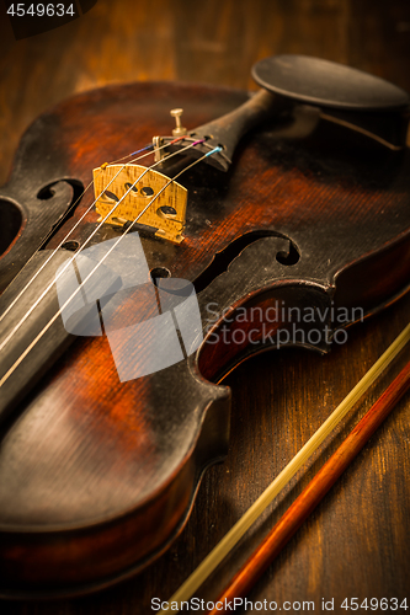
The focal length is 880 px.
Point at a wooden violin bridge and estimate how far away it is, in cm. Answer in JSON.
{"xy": [140, 199], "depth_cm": 35.0}
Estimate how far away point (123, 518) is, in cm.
28.5
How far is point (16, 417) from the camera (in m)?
0.30
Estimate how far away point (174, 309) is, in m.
0.33
